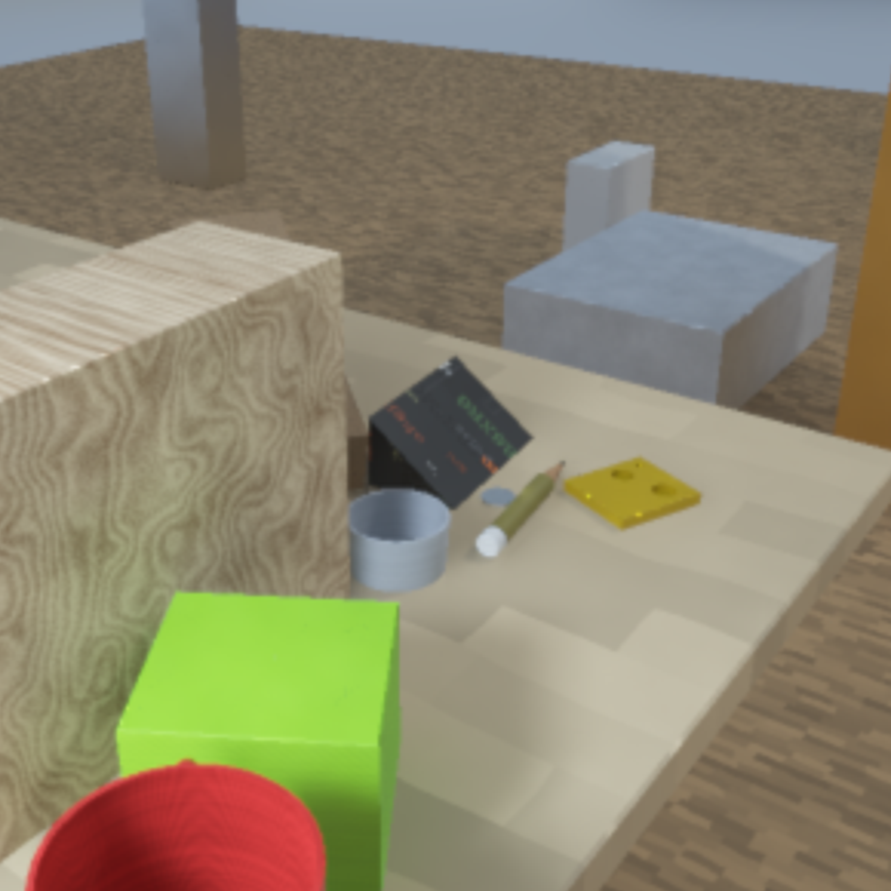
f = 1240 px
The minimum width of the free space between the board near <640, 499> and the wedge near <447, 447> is 1.9 inches.
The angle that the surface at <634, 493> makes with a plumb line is 87°.
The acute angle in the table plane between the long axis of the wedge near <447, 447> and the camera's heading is 29°.
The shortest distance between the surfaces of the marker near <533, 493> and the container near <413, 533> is 0.7 inches.
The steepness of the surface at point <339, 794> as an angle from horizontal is 90°.
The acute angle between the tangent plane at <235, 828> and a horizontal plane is 89°.
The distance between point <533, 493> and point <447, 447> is 2.8 inches.
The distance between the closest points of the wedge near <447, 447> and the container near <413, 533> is 1.7 inches.
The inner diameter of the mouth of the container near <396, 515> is 2.2 inches.
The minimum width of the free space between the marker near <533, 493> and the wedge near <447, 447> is 1.2 inches.
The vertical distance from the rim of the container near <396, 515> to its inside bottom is 1.2 inches.
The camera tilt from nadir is 63°.
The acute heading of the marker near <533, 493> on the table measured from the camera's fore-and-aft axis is 26°.
